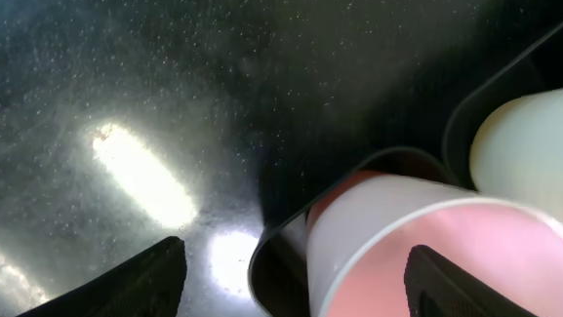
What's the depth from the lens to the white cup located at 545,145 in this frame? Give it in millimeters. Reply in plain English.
About 115 mm.

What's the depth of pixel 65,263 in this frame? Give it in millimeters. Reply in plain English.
About 152 mm.

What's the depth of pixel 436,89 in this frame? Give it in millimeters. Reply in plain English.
About 158 mm.

